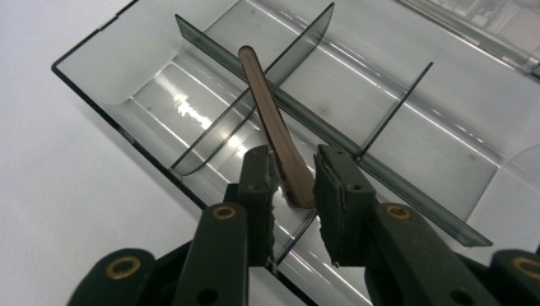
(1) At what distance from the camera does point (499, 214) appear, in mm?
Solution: I'd estimate 135 mm.
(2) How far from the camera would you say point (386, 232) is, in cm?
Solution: The depth is 6.2 cm.
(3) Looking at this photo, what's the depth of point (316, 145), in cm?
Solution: About 14.4 cm.
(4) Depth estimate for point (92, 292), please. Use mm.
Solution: Approximately 48 mm.
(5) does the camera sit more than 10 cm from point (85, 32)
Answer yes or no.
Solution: yes
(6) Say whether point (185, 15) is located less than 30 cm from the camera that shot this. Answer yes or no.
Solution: yes
